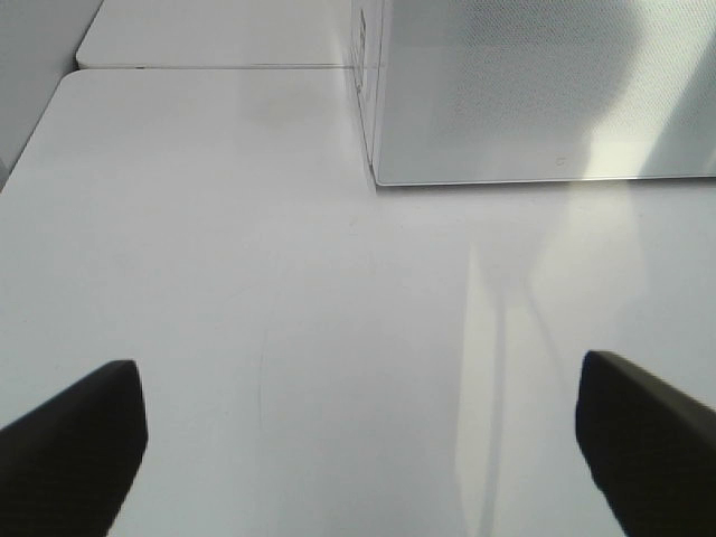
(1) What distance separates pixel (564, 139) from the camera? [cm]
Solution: 50.8
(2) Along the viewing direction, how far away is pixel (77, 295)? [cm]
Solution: 44.5
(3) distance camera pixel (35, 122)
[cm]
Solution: 59.1
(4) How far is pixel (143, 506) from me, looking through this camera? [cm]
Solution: 34.0
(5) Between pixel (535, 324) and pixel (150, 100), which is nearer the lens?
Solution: pixel (535, 324)
